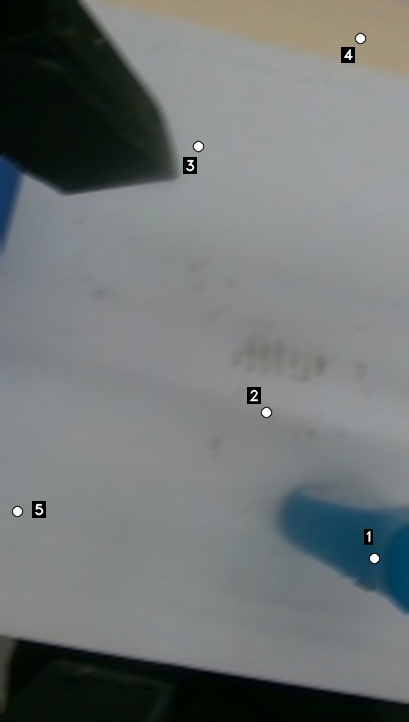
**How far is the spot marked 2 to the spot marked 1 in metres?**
0.164

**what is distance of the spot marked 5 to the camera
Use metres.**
0.359

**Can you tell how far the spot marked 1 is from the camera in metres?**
0.246

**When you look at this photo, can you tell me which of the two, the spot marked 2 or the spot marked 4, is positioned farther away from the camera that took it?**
spot marked 4

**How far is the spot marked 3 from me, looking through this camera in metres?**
0.420

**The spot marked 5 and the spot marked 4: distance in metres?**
0.498

